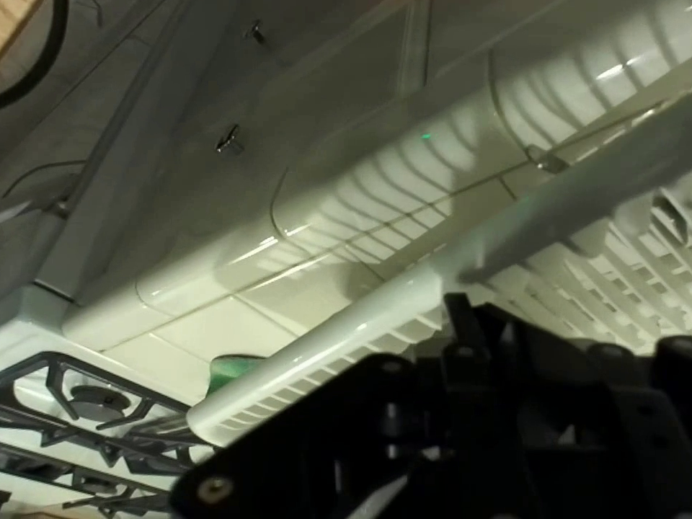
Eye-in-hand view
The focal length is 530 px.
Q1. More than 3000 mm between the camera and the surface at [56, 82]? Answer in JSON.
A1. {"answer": false}

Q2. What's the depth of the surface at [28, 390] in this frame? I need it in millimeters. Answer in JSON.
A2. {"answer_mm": 621}

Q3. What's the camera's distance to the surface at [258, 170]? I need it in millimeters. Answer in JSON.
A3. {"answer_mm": 392}

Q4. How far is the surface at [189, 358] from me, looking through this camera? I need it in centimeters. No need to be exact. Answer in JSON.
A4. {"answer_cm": 51}

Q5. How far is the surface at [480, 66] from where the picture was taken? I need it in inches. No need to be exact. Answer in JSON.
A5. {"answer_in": 10}

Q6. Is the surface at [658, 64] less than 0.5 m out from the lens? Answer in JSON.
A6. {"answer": true}

